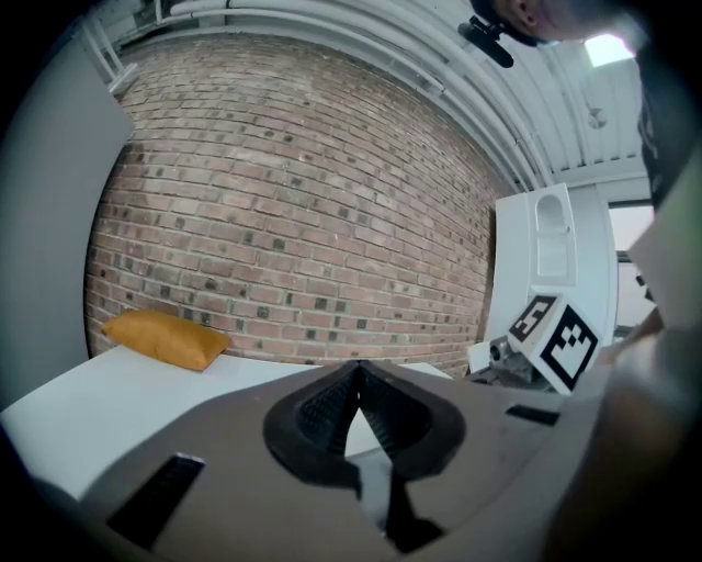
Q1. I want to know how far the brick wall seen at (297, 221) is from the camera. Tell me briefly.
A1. Roughly 54.4 centimeters.

